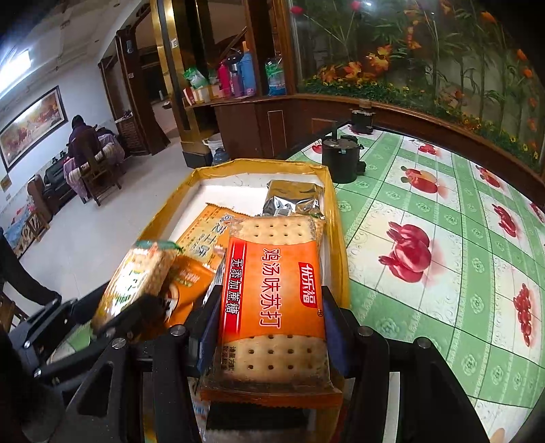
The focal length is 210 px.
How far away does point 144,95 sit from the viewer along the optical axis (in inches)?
94.42

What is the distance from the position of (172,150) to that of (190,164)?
1.134 metres

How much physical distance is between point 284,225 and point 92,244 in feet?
7.341

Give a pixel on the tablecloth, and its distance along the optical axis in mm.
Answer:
(442,273), 163 mm

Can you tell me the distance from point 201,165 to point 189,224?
2.021m

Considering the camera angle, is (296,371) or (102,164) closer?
(296,371)

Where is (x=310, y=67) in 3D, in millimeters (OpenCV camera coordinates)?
(262, -1061, 997)

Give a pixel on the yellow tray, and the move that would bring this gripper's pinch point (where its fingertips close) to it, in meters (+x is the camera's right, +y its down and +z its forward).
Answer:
(335, 245), offset (0.052, -0.028, 0.033)

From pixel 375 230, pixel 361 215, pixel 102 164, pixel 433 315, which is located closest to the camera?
pixel 433 315

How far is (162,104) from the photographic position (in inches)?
122.26

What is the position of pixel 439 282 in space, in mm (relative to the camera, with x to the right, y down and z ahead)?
(173, 48, 157)

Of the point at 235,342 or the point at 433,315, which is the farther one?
the point at 433,315

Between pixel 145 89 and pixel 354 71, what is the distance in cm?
328.3

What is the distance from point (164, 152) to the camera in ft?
9.603

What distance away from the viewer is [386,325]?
0.144 meters

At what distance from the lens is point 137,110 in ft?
7.964

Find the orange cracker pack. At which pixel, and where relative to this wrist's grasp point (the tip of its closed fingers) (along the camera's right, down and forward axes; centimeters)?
[273,297], offset (0.1, -0.5, -2.6)

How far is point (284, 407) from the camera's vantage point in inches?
2.71

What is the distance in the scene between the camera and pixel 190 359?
65mm

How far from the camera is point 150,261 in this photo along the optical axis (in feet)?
0.468
